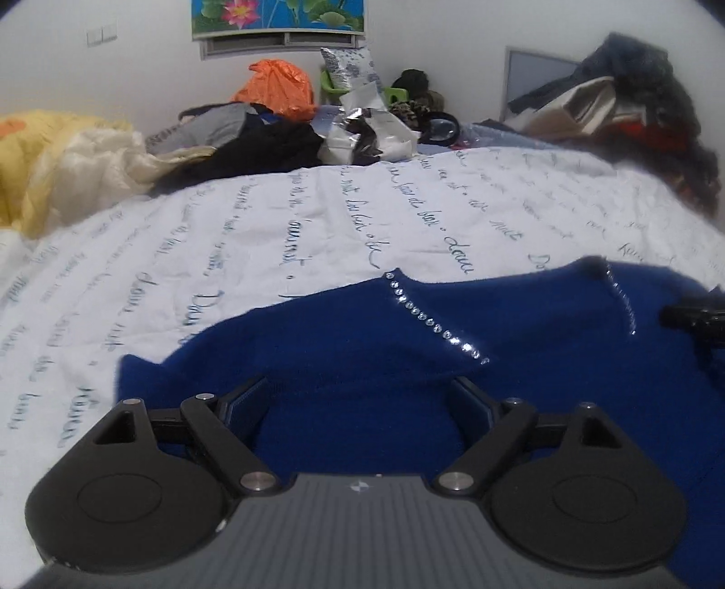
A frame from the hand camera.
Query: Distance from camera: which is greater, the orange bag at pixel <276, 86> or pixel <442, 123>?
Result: That's the orange bag at pixel <276, 86>.
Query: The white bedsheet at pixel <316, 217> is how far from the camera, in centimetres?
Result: I'd estimate 31.2 centimeters.
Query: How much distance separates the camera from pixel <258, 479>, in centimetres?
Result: Pixel <258, 479> sits about 6.1 centimeters away.
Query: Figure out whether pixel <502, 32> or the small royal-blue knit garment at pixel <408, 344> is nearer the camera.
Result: Looks like the small royal-blue knit garment at pixel <408, 344>.
